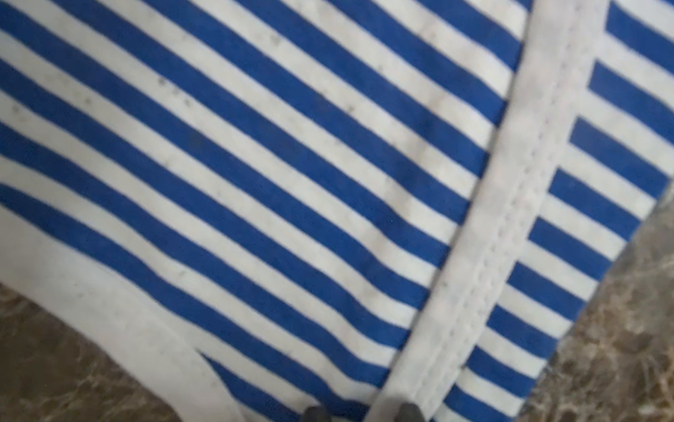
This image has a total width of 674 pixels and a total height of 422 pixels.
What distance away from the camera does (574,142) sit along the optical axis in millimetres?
81

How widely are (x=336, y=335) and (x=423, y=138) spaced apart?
0.138 feet

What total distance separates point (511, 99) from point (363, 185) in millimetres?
32

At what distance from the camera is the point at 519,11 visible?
7.6 cm

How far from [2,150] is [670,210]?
0.442 feet

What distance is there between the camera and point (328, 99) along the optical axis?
8.2 cm

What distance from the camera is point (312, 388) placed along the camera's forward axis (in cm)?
9.6

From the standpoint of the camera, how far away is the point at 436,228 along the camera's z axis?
3.41 inches

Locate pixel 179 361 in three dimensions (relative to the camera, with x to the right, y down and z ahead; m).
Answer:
(-0.033, 0.029, 0.096)

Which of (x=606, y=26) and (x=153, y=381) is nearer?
(x=606, y=26)

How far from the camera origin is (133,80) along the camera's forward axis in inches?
3.25

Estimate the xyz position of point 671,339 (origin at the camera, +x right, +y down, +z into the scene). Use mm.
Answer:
(74, 26, 95)

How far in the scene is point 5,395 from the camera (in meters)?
0.10

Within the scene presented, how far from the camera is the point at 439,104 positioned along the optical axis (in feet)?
0.27

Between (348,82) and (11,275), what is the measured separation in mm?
77

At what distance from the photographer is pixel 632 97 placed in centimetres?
7.9

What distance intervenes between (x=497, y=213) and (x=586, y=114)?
0.080 ft

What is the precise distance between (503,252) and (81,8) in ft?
0.30

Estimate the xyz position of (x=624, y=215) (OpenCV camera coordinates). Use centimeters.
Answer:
(5.8, 0.1, 8.5)
